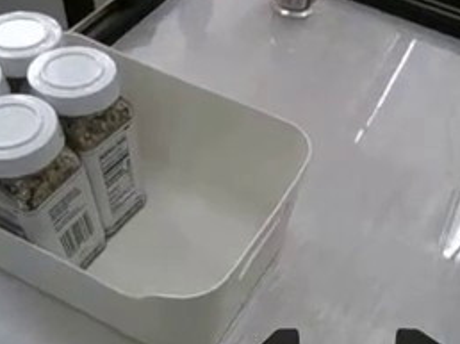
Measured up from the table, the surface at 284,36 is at 0.0 centimeters.
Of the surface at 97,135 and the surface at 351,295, the surface at 97,135 is higher.
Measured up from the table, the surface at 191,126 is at 5.3 centimeters.
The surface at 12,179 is 9.5 centimeters above the table.
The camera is 30.6 centimeters above the table.
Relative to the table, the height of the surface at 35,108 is 11.5 centimeters.
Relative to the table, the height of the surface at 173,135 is 4.2 centimeters.
